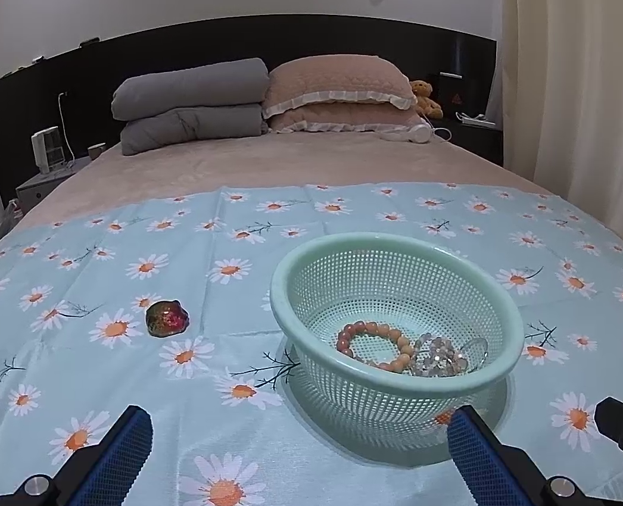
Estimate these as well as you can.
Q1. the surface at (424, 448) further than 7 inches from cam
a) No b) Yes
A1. b) Yes

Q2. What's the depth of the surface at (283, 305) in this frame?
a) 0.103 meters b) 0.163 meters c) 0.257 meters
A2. c) 0.257 meters

